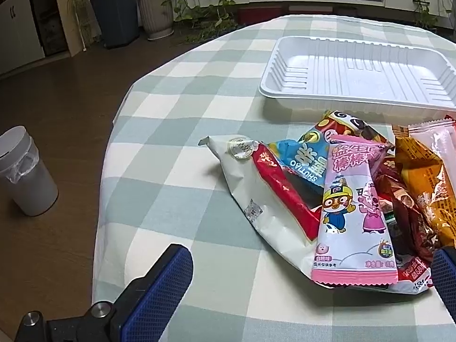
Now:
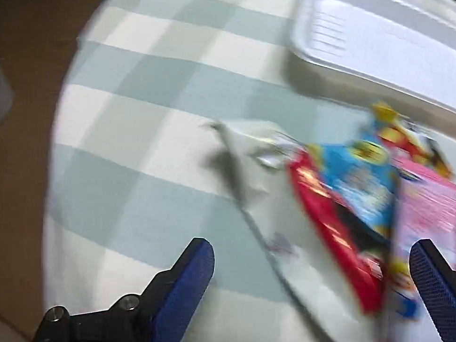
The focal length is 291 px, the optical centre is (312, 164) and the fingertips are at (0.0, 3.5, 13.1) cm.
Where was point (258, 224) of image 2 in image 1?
[240, 200]
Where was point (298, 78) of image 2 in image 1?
[272, 114]
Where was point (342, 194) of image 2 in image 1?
[292, 166]
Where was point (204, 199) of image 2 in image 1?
[205, 193]
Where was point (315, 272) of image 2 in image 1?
[276, 220]
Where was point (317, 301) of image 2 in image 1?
[279, 240]
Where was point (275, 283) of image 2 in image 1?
[253, 237]
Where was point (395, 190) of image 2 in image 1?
[327, 155]
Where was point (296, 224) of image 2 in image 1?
[262, 191]
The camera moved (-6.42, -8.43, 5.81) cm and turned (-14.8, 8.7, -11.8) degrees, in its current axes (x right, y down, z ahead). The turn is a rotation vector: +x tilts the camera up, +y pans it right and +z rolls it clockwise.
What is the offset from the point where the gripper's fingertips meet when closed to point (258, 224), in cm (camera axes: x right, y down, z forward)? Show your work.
Match in image 1: (240, 200)
Lens distortion: small
With the camera's turn undone = (240, 200) rotated by (14.8, -8.7, 11.8) degrees = (192, 103)
Shift in y = 103 - 224 = -121 px
Pixels from centre = 103 - 164 = -61 px
Depth = (focal length * move down - pixels from centre * move ahead) / shift = (291 * (-8.43) - (-61) * 5.81) / (-121) = (-2453.13 - (-354.41)) / (-121) = -2098.72 / (-121) = 17.3 cm
Right of the camera = (x - centre x) * depth / focal length = (258 - 312) * 17.3 / 291 = -3.2 cm
Down from the camera = (y - centre y) * depth / focal length = (224 - 164) * 17.3 / 291 = 3.6 cm
Offset = (right, down, depth) - fingertips = (-3.2, 3.6, 17.3) - (0.0, 3.5, 13.1) = (-3.2, 0.1, 4.2) cm
Would closing now pinch that exact spot? no
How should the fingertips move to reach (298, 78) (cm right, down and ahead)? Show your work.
Match in image 1: (272, 114)
Lens distortion: small
With the camera's turn undone = (272, 114) rotated by (14.8, -8.7, 11.8) degrees = (241, 15)
Shift in y = 15 - 78 = -63 px
Pixels from centre = 15 - 164 = -149 px
Depth = (focal length * move down - pixels from centre * move ahead) / shift = (291 * (-8.43) - (-149) * 5.81) / (-63) = (-2453.13 - (-865.69)) / (-63) = -1587.44 / (-63) = 25.2 cm
Right of the camera ~ -1.2 cm
Down from the camera ~ -7.7 cm
Offset = (right, down, depth) - fingertips = (-1.2, -7.7, 25.2) - (0.0, 3.5, 13.1) = (-1.2, -11.2, 12.1) cm
Would closing now pinch that exact spot? no
